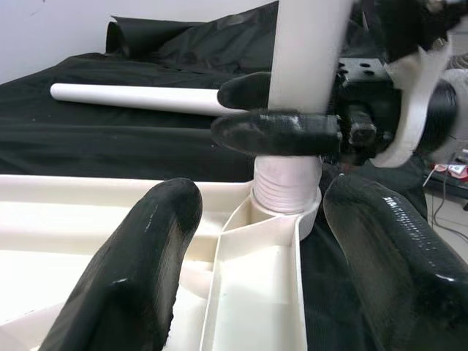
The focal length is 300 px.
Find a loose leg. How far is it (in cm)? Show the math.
Pixel: (131, 96)
Edges: (147, 109), (148, 87)
Size in the image = sqrt((148 - 147)**2 + (109 - 87)**2) = 22 px
True size ~ 2.5 cm
Depth = focal length * true size / size in the image = 300 * 2.5 / 22 = 34.1 cm
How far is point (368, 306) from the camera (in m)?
0.072
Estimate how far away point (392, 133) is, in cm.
16.7
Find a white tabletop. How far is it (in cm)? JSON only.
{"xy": [249, 292], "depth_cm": 17.8}
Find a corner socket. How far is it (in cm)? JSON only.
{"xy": [281, 219], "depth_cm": 20.0}
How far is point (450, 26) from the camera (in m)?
0.127
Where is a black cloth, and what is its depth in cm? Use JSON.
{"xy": [109, 146], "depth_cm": 29.8}
